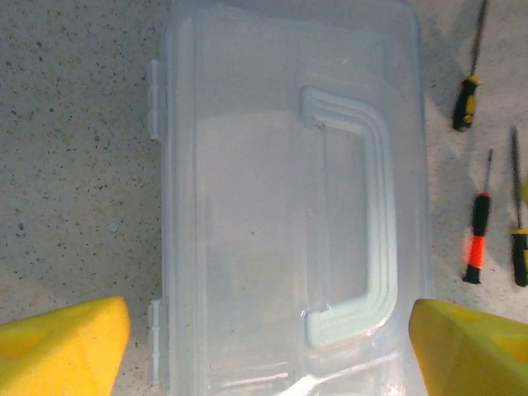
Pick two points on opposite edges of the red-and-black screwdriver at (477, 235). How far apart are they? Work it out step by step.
Physical size ≈ 14.4 cm
Edge pixels: (471, 282), (489, 150)
Apparent size = sqrt((489 - 471)^2 + (282 - 150)^2) = 133 px
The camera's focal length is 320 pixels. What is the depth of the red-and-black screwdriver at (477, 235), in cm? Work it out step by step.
Depth = focal length * physical size / apparent size = 320 * 14.4 / 133 = 34.6 cm
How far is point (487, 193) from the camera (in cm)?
33.3
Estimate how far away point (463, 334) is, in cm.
6.9
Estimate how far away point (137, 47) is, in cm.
26.4
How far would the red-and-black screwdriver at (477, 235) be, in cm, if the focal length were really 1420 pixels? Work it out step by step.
Depth = focal length * physical size / apparent size = 1420 * 14.4 / 133 = 153.7 cm
